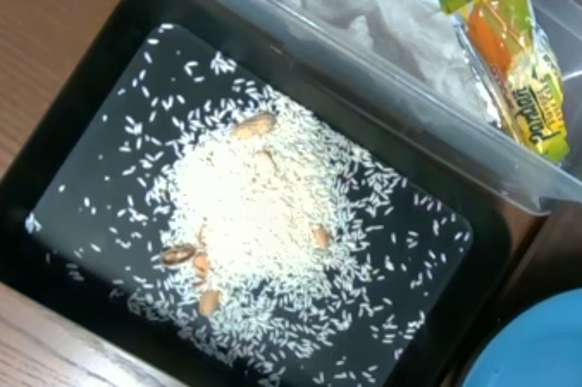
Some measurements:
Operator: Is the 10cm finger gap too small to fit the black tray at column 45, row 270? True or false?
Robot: true
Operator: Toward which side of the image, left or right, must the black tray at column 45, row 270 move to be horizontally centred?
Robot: right
